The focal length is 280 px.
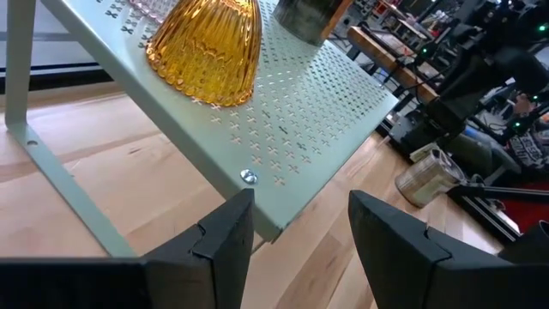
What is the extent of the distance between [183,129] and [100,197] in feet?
0.53

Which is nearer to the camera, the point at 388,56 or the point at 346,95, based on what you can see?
the point at 346,95

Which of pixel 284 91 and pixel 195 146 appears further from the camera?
pixel 284 91

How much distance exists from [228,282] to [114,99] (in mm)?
330

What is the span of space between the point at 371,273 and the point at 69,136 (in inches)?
11.77

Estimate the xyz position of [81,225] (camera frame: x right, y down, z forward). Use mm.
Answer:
(-157, 55, 222)

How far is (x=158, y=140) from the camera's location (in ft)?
1.05

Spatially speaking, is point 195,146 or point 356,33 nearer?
point 195,146

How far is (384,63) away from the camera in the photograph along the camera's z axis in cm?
153.6

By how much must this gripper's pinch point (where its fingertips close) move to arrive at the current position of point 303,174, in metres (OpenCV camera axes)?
(0.005, -0.009, 0.050)

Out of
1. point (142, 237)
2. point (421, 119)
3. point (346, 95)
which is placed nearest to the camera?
point (142, 237)

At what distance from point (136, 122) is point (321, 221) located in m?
0.26

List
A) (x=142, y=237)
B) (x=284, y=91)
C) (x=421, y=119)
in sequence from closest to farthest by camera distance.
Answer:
(x=284, y=91) → (x=142, y=237) → (x=421, y=119)

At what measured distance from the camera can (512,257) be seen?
52.2 cm

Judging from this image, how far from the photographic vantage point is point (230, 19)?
0.15 metres

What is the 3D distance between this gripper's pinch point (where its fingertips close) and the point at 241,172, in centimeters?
4.0

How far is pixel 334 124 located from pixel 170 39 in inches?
5.25

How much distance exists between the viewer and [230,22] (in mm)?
150

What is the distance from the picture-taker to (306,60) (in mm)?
295

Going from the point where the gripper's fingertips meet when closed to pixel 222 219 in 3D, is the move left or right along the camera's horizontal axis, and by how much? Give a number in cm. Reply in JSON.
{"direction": "left", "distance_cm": 2.5}

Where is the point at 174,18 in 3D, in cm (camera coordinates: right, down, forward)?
(-5.5, -7.5, 14.9)

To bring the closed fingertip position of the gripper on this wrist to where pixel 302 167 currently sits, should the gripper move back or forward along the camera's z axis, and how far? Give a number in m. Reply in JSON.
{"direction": "forward", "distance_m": 0.054}

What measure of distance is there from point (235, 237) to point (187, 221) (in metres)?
0.21

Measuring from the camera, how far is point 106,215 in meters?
0.24

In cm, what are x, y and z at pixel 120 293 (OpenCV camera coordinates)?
(-2.0, 1.8, 3.6)

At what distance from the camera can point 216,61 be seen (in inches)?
6.04

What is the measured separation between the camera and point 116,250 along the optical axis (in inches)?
8.76
